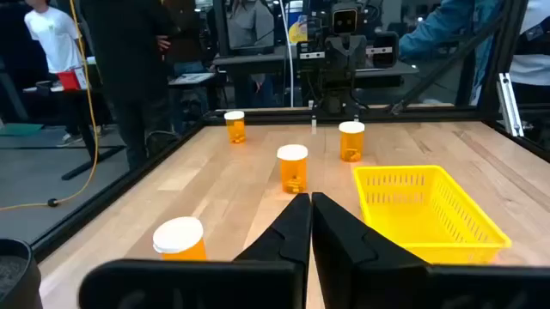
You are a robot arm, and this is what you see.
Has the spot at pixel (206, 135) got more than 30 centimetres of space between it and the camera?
yep

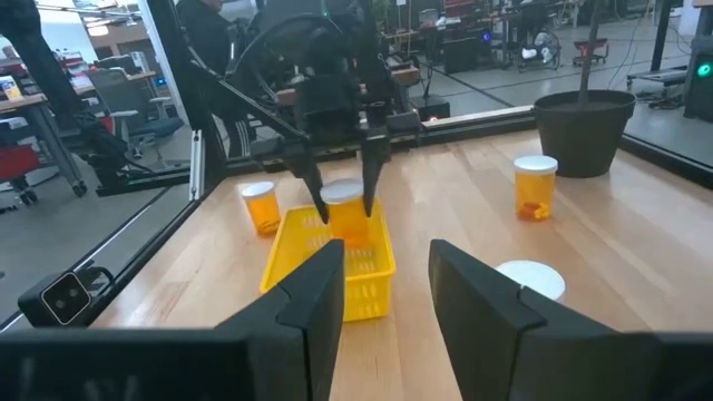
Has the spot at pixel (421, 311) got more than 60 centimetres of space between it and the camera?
nope

